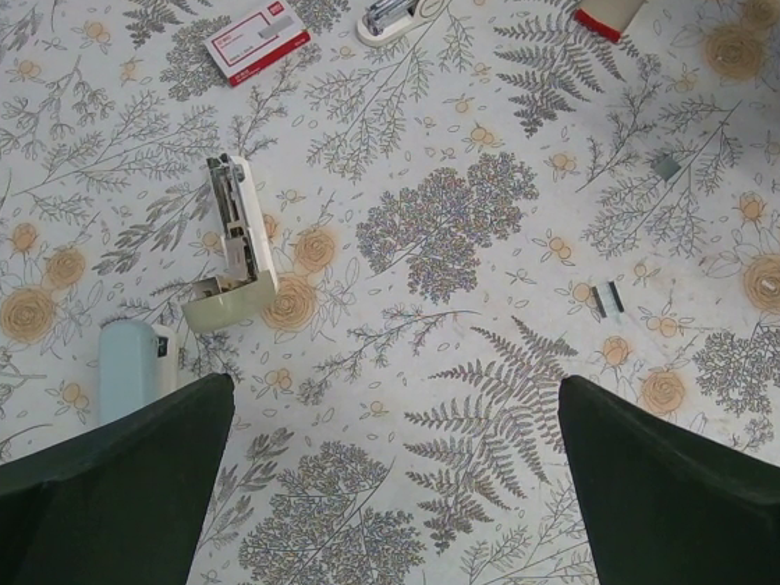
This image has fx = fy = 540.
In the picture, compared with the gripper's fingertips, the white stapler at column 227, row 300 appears higher.
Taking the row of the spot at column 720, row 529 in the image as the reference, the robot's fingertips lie above it.
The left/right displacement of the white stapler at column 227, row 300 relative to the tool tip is 7.9 cm left.
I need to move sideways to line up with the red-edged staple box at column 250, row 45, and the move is 10.7 cm left.
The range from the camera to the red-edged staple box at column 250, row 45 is 38.7 cm.
